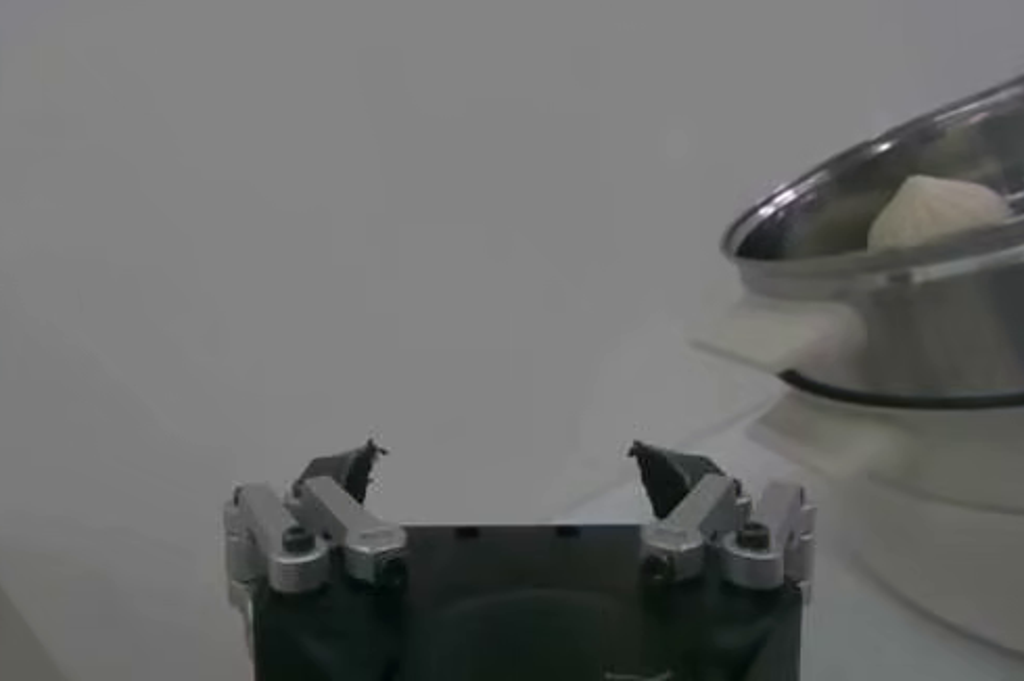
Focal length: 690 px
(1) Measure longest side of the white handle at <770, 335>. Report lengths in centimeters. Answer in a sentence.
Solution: My estimate is 7.3 cm.
